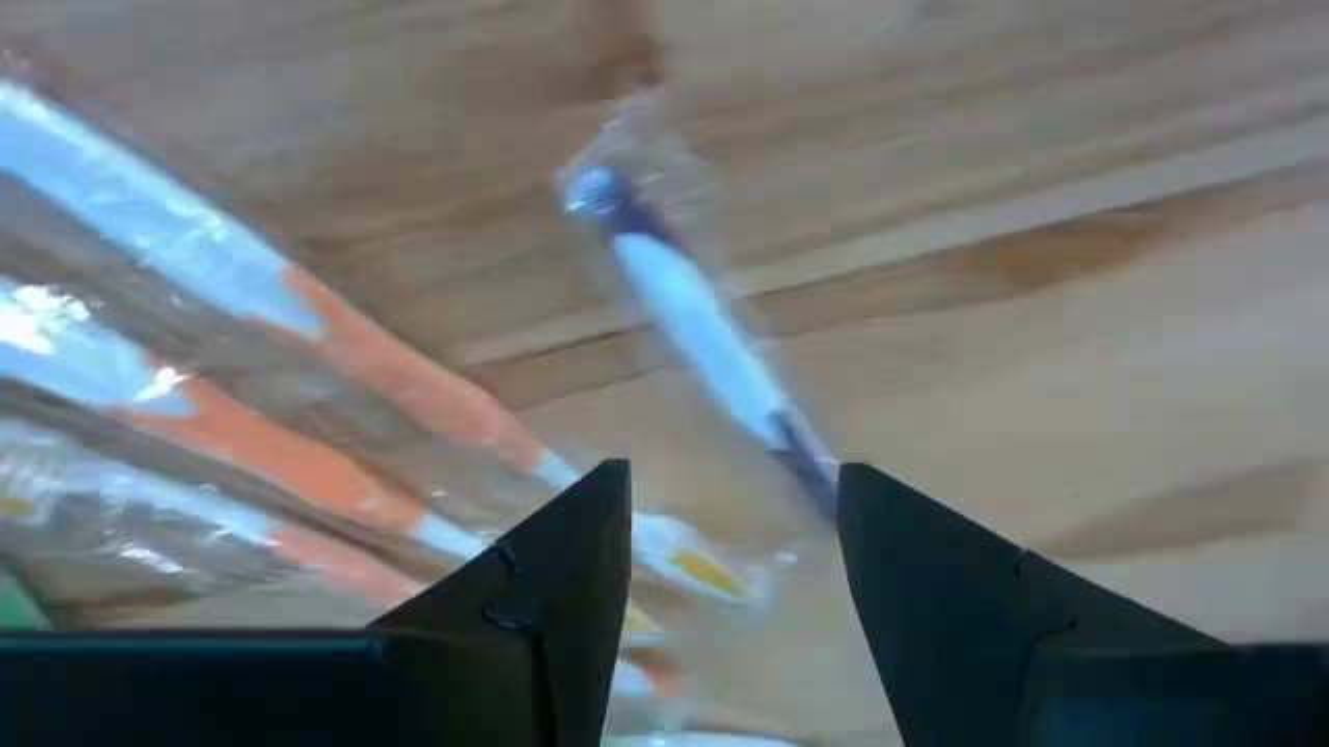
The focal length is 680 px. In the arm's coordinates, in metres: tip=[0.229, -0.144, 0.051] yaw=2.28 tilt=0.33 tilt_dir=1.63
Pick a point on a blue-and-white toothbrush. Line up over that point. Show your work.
Blue-and-white toothbrush: at (696, 330)
Going straight down, the gripper lands at: (664, 369)
Offset right in the image ≈ 0.007 m
Offset up in the image ≈ 0.008 m
Image right, in the arm's axes = (cos(yaw), sin(yaw)) = (cos(2.28), sin(2.28)) = (-0.651, 0.759)
Image up, in the arm's axes = (-sin(yaw), cos(yaw)) = (-0.759, -0.651)
Move = offset right * image right + offset up * image up = 0.007 * (-0.651, 0.759) + 0.008 * (-0.759, -0.651) = (-0.011, 0.000) m
New position = tip + move = (0.229, -0.144) + (-0.011, 0.000) = (0.218, -0.144) m
Length of the move = sqrt((-0.011)^2 + 0.000^2) = 0.011 m
Lined up to begin with (within 0.02 m)? 0.011 < 0.02, so yes
